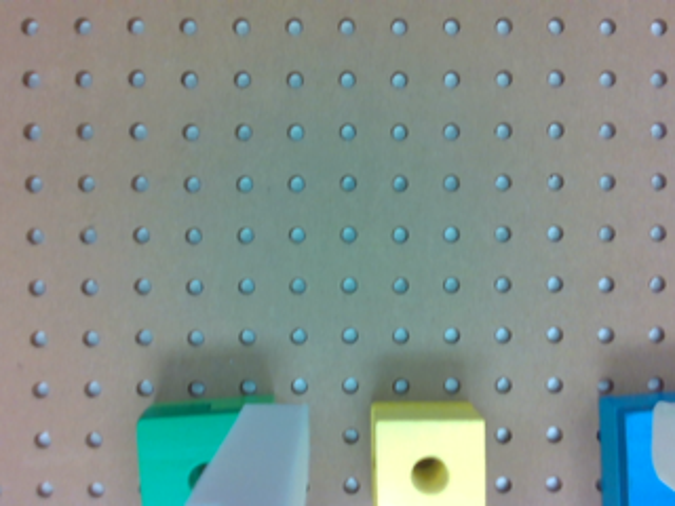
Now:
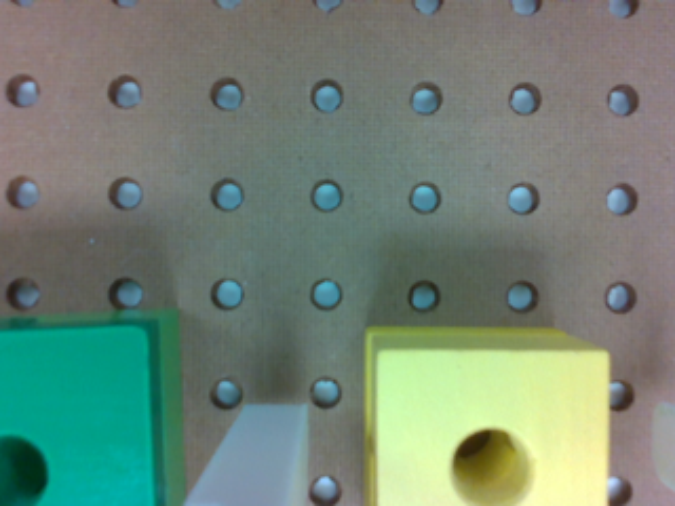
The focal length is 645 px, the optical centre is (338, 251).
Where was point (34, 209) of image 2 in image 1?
[202, 346]
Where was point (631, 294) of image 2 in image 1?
[509, 383]
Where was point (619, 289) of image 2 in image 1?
[502, 381]
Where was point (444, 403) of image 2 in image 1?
[407, 446]
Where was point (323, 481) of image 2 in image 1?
[350, 480]
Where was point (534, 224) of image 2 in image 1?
[458, 348]
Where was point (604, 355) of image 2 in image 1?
[482, 421]
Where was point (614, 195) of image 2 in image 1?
[500, 331]
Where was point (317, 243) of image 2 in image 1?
[345, 359]
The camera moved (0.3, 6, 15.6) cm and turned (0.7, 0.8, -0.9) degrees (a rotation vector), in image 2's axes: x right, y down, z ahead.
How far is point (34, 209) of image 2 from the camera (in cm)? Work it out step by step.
Match in image 1: (202, 346)
Lens distortion: small
Without the rotation = (202, 346) rotated by (-0.7, -0.8, 0.9) degrees = (191, 352)
Disparity in x = 191 - 34 = 157 px
Pixels from centre = 191 - 338 = -147 px
Depth = (focal length × move right - pixels from centre × move ahead) / disparity = (645 × 0.3 - (-147) × 15.6) / 157 = (193.5 - (-2293.2)) / 157 = 2486.7 / 157 = 15.8 cm
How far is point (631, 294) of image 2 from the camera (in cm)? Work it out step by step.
Match in image 1: (509, 383)
Lens distortion: small
Without the rotation = (509, 383) rotated by (-0.7, -0.8, 0.9) degrees = (498, 393)
Disparity in x = 498 - 631 = -133 px
Pixels from centre = 498 - 338 = 160 px
Depth = (focal length × move right - pixels from centre × move ahead) / disparity = (645 × 0.3 - 160 × 15.6) / (-133) = (193.5 - 2496) / (-133) = -2302.5 / (-133) = 17.3 cm
